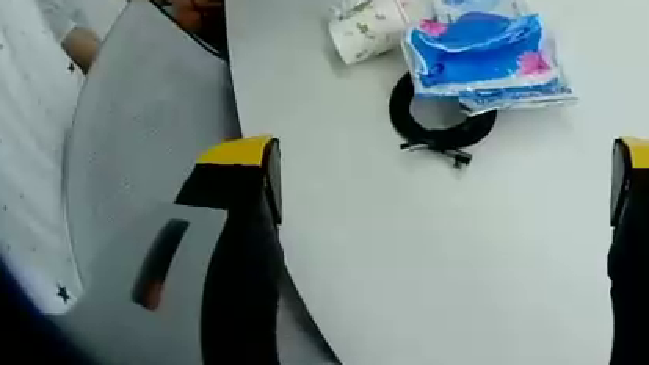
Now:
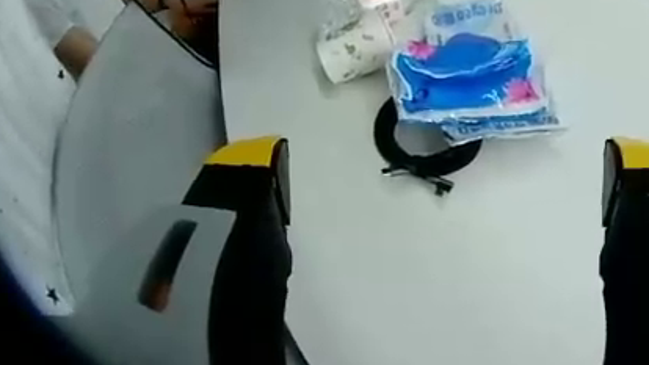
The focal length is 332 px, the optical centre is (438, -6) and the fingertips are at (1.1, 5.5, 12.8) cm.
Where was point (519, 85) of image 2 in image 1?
[531, 57]
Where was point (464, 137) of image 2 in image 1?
[482, 107]
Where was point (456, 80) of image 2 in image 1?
[470, 54]
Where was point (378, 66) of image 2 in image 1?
[392, 45]
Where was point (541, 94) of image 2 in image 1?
[552, 65]
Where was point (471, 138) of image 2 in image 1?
[488, 108]
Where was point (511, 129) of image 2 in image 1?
[526, 98]
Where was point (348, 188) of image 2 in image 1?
[364, 166]
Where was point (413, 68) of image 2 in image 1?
[427, 42]
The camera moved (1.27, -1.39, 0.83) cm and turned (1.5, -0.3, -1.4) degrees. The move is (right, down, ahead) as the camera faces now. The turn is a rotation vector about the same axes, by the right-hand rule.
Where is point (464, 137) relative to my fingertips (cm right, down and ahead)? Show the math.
Same point in image 1: (482, 107)
Lens distortion: too large to triangulate
Depth by eye ≈ 24.1 cm
Right of the camera ≈ 2.1 cm
Down from the camera ≈ 11.2 cm
Offset = (right, down, depth) - fingertips = (2.1, 11.2, 24.1) - (1.1, 5.5, 12.8) = (1.0, 5.7, 11.3) cm
Between the fingers? no
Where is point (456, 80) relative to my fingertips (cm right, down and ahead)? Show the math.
Same point in image 1: (470, 54)
Lens distortion: too large to triangulate
Depth by eye ≈ 29.0 cm
Right of the camera ≈ 1.7 cm
Down from the camera ≈ 7.8 cm
Offset = (right, down, depth) - fingertips = (1.7, 7.8, 29.0) - (1.1, 5.5, 12.8) = (0.6, 2.3, 16.2) cm
Between the fingers? no
